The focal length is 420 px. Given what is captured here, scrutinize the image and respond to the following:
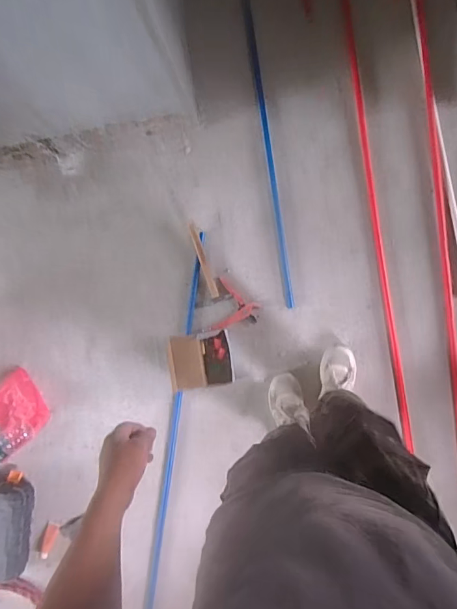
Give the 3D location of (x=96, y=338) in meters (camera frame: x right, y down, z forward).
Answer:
(-0.485, 0.125, 1.526)

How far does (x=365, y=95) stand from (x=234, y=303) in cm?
83.8

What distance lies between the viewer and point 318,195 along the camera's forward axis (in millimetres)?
1432

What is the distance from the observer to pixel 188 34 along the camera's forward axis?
55.70 inches

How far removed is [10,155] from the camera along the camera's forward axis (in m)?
1.520

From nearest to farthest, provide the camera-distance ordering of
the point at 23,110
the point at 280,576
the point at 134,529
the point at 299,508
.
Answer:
the point at 280,576 < the point at 299,508 < the point at 23,110 < the point at 134,529

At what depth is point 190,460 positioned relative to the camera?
1.454 m

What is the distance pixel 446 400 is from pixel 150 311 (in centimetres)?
104.6

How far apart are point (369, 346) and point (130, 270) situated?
0.888 m

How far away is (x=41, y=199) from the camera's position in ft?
5.186

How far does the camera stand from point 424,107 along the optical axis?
1403 millimetres

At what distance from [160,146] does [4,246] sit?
2.291 ft

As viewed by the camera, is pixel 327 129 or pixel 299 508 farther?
pixel 327 129

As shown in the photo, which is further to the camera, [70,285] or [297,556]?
[70,285]

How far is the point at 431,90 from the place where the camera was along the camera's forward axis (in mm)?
1399

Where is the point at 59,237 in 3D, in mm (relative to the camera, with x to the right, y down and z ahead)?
(-627, -250, 1549)

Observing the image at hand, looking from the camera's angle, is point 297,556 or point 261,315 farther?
point 261,315

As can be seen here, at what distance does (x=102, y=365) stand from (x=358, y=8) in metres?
1.525

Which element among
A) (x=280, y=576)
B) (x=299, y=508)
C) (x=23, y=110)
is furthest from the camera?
(x=23, y=110)

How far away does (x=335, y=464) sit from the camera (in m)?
0.682

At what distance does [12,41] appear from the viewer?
3.445 ft

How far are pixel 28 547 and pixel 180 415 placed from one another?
0.718 metres

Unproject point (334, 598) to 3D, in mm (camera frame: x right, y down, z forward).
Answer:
(71, 196, 278)
